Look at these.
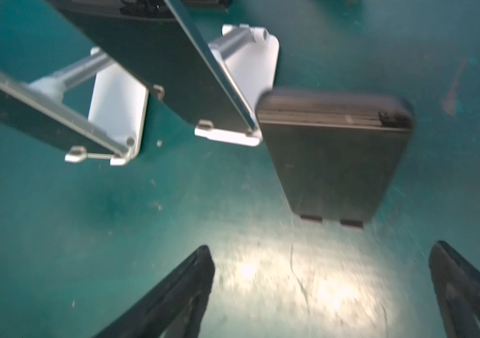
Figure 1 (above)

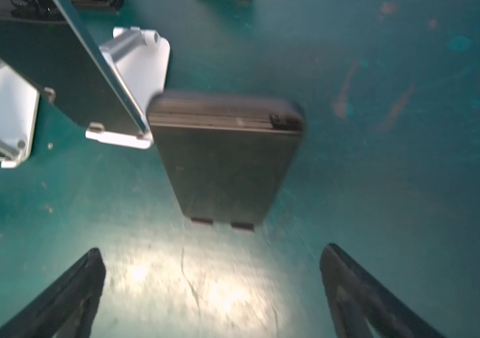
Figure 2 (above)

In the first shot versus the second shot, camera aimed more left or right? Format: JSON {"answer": "left"}
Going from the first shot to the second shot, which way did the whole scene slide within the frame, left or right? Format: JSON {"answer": "left"}
